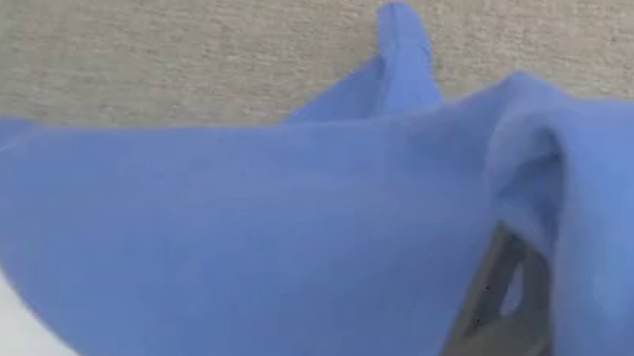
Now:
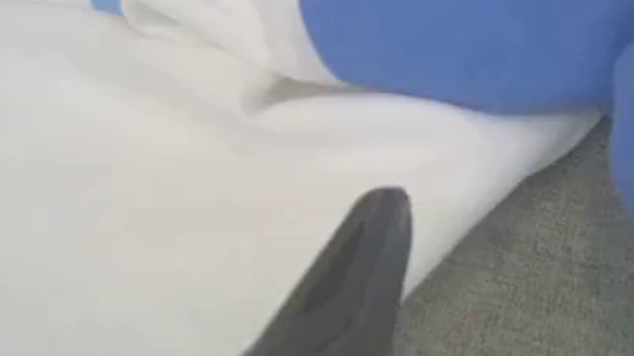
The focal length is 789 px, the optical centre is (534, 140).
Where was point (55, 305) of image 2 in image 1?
out of view
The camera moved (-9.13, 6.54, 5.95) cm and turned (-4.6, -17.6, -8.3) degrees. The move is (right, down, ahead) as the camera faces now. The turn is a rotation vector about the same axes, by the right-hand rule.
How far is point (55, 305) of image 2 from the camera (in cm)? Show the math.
In image 1: out of view, so can't triangulate
Depth: about 14.7 cm
